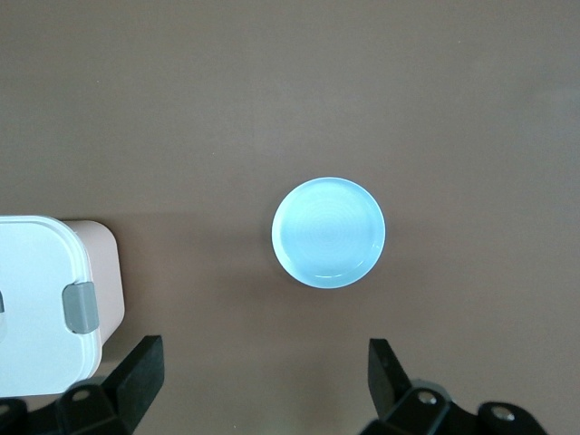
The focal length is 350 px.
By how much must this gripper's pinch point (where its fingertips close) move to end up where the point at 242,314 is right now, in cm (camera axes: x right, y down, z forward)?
(-7.6, 10.5, 44.4)

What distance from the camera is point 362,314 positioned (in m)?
0.61

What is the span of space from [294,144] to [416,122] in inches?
7.92

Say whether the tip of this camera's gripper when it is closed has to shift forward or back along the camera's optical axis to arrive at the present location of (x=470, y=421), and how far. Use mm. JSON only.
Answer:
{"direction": "back", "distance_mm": 63}

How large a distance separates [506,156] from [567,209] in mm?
143

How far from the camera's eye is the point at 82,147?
0.57 meters

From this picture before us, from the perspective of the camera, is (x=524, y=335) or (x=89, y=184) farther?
(x=524, y=335)

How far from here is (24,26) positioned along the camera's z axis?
54.2 cm

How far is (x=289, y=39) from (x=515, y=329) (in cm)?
62.6

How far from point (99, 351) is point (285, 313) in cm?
28.6

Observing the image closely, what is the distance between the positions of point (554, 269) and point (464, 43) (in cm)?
41.2

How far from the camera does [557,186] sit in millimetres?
581

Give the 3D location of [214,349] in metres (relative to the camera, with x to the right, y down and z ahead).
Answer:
(-0.137, 0.230, 0.616)

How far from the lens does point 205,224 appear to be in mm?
587

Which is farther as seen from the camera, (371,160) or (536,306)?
(536,306)

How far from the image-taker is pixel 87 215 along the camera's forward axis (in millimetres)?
582

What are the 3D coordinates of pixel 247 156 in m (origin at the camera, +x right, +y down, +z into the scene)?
(-0.072, -0.102, 0.571)

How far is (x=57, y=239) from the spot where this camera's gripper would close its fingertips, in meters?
0.38

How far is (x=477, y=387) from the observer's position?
630 millimetres

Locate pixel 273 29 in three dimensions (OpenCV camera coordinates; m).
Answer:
(-0.030, -0.296, 0.545)

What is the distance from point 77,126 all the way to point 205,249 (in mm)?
286

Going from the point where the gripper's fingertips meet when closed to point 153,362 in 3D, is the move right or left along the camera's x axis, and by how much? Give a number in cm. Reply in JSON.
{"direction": "left", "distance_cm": 4.5}

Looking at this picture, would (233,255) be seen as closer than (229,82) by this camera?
No

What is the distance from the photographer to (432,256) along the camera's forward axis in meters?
0.60

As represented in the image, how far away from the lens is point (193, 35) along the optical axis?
21.46 inches
